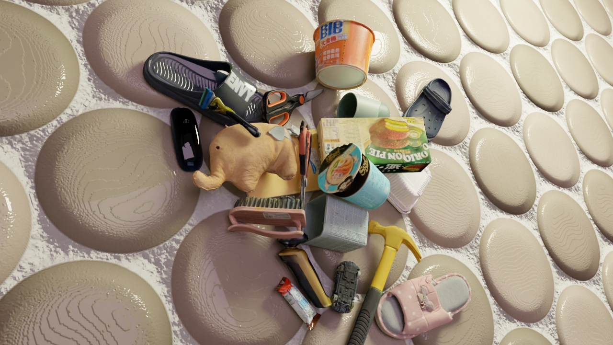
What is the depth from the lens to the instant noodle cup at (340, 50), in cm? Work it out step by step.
Opposite edges: (343, 19), (343, 89)
True span across the line of sight ≈ 16.7 cm
Apparent span = 89 − 19 = 70 px
Focal length ≈ 440 px
Depth = focal length × true span ÷ apparent span = 440 × 16.7 ÷ 70 = 105.0 cm
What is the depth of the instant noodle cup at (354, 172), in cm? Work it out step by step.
Opposite edges: (321, 162), (390, 191)
True span across the line of sight ≈ 14.8 cm
Apparent span = √((390 − 321)² + (191 − 162)²) = 75 px
Depth = focal length × true span ÷ apparent span = 440 × 14.8 ÷ 75 = 86.8 cm
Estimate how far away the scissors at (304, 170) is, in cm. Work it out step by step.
Opposite edges: (303, 121), (303, 209)
True span across the line of sight ≈ 18.1 cm
Apparent span = 209 − 121 = 88 px
Depth = focal length × true span ÷ apparent span = 440 × 18.1 ÷ 88 = 90.5 cm
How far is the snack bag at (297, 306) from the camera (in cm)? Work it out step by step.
Opposite edges: (280, 281), (316, 323)
True span across the line of sight ≈ 10.5 cm
Apparent span = √((316 − 280)² + (323 − 281)²) = 55 px
Depth = focal length × true span ÷ apparent span = 440 × 10.5 ÷ 55 = 84.0 cm
